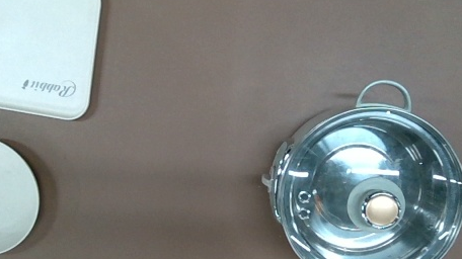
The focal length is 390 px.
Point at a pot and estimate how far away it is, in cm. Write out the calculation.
Location: (364, 184)
Edges: (290, 243), (451, 146)
Span in pixels = √((451 − 290)² + (243 − 146)²) = 188 px
Actual span ≈ 24.2 cm
Depth = focal length × actual span / span in pixels = 390 × 24.2 / 188 = 50.2 cm
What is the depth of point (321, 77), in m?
0.62
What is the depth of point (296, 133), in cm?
58.9
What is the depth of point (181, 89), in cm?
62.7
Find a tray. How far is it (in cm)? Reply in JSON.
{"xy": [19, 27], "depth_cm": 61.9}
